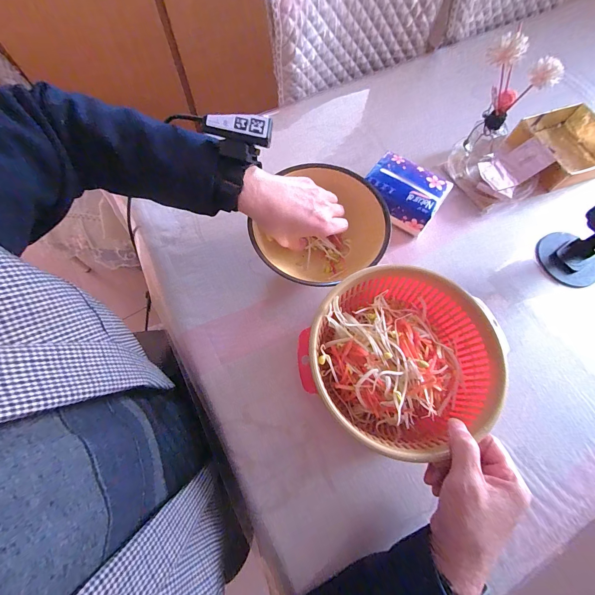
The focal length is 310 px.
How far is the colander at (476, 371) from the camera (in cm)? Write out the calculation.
Endpoints: (308, 364), (507, 364)
Physical span: about 23.8 cm
Apparent span = 507 - 308 = 199 px
Distance = focal length * physical span / apparent span = 310 * 23.8 / 199 = 37.1 cm
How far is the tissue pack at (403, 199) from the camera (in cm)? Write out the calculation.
Endpoints: (370, 169), (436, 213)
Physical span: about 12.5 cm
Apparent span = sqrt((436 - 370)^2 + (213 - 169)^2) = 79 px
Distance = focal length * physical span / apparent span = 310 * 12.5 / 79 = 49.1 cm
